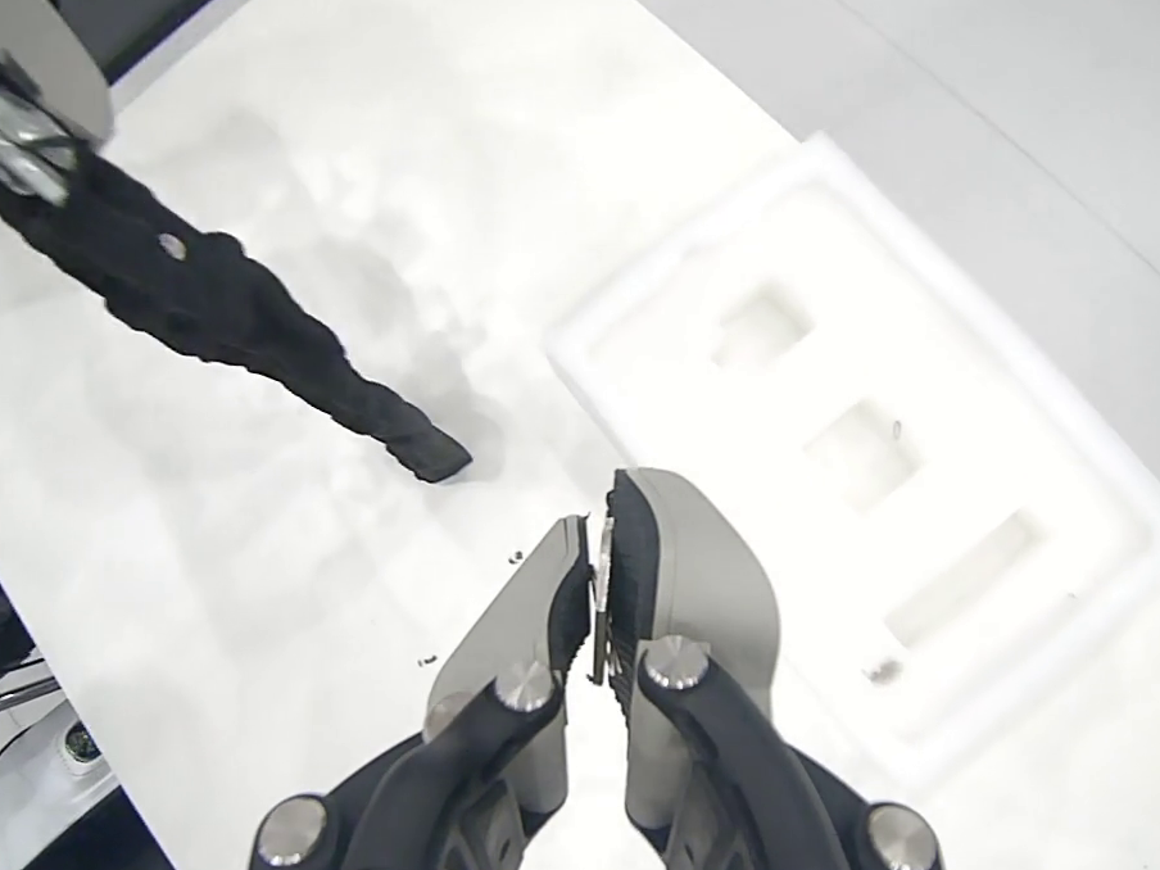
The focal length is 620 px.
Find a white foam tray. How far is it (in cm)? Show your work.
Position in the image: (948, 524)
Edge pixels: (673, 235), (1056, 678)
Span in the image = sqrt((1056 - 673)^2 + (678 - 235)^2) = 586 px
Actual span: about 31.6 cm
Distance from the camera = focal length * actual span / span in the image = 620 * 31.6 / 586 = 33.4 cm
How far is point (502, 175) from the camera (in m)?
0.401
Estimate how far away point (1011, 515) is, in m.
0.319
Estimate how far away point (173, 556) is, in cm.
39.2
